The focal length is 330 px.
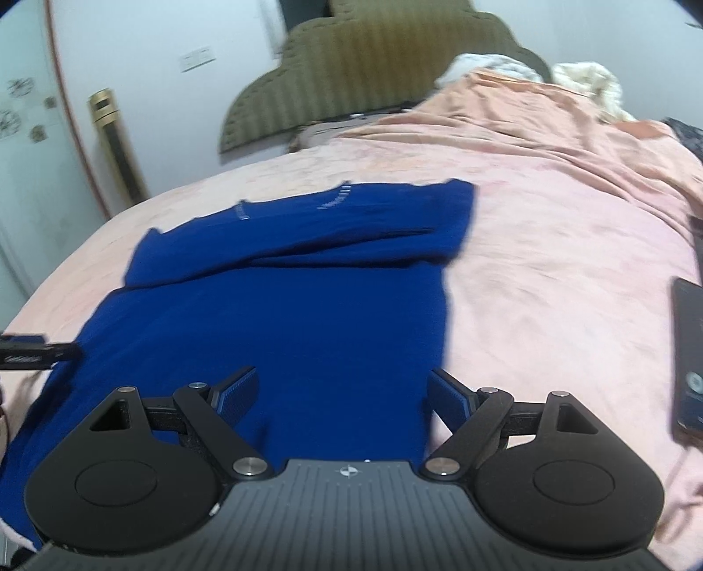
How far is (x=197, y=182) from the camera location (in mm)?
813

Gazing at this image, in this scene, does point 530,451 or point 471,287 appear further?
point 471,287

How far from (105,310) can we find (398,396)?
1.238ft

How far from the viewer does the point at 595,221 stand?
0.886 feet

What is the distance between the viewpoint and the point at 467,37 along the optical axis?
1.320 m

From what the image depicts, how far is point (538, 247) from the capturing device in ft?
0.849

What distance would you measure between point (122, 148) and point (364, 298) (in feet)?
4.765

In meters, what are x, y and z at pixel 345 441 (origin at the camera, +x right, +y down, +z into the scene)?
(-0.002, 0.078, 0.160)

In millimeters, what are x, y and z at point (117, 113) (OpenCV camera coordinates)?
(-1028, -801, 1017)

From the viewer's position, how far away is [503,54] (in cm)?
140.0

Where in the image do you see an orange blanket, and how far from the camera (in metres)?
(549,123), 0.527 metres

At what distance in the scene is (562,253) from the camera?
245 millimetres

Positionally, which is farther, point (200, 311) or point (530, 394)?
point (200, 311)

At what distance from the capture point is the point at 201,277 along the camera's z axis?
1.149 feet

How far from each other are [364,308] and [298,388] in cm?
8.2

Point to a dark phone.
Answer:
(690, 352)

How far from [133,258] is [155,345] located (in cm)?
23.0

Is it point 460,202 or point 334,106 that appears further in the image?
point 334,106

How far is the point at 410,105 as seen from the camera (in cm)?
122.6
